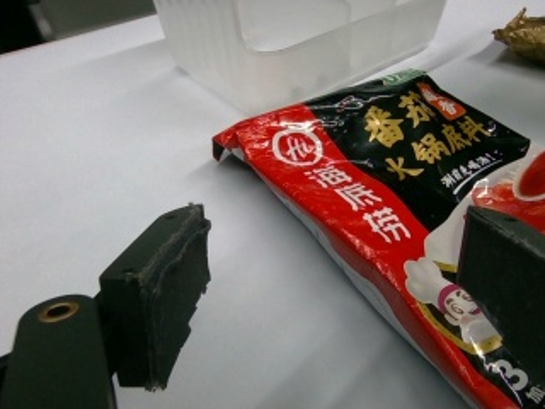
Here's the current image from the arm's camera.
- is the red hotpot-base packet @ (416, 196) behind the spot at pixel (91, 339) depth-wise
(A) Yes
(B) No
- A
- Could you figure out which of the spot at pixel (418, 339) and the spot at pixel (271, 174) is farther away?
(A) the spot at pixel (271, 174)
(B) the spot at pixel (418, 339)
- A
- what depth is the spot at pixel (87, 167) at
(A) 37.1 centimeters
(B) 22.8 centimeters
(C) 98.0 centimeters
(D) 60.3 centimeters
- B
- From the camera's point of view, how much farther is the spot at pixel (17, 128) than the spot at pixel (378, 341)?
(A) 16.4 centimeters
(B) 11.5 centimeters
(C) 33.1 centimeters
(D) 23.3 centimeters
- B
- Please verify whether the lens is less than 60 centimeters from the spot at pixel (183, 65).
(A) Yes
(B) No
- A
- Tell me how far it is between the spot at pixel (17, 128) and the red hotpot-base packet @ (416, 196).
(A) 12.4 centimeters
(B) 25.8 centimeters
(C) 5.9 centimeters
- B
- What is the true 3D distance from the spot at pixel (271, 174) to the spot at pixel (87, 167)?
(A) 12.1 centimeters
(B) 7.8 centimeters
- A
